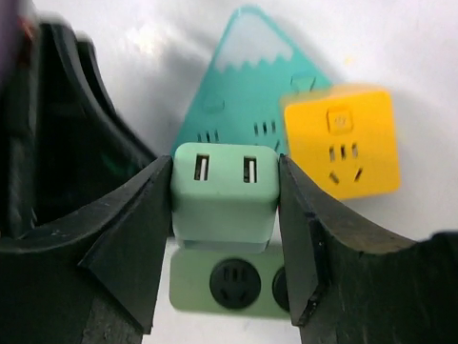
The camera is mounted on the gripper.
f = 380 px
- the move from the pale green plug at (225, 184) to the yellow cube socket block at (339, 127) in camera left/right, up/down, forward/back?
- right 0.060m, then up 0.019m, then forward 0.070m
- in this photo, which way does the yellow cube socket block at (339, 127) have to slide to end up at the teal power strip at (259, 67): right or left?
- left
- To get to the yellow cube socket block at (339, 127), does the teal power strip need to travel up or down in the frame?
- down
